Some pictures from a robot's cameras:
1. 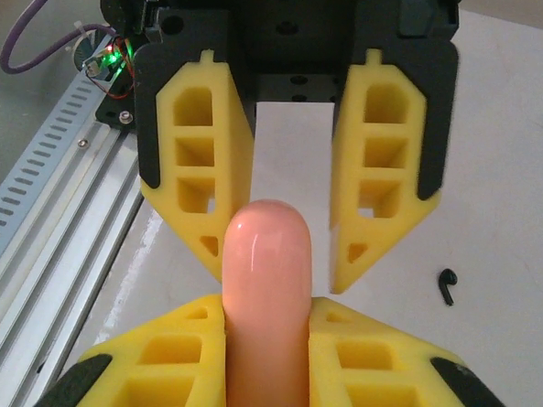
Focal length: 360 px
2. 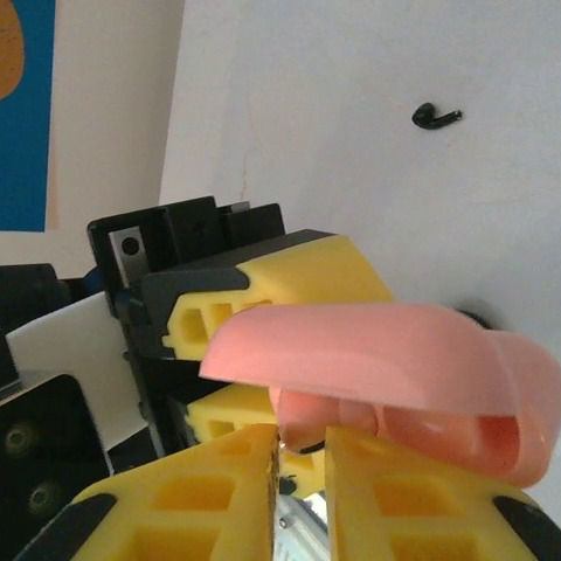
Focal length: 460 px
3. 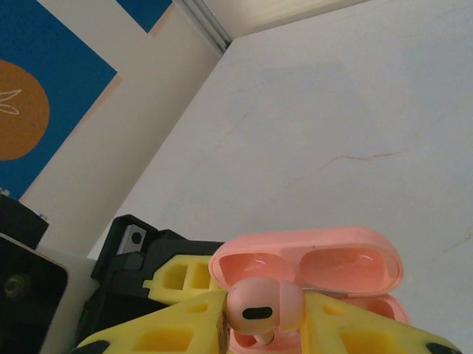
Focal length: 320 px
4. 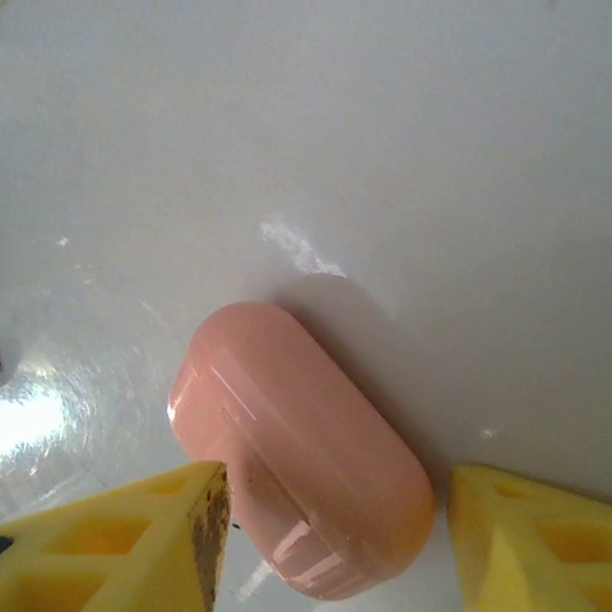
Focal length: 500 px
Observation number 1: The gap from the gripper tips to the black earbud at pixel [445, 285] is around 28.9 centimetres.
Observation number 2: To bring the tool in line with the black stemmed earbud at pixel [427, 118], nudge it right.
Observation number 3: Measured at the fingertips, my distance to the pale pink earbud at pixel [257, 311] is 1.4 centimetres.
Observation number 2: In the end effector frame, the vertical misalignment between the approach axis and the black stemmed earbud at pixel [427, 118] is 3.4 centimetres up.
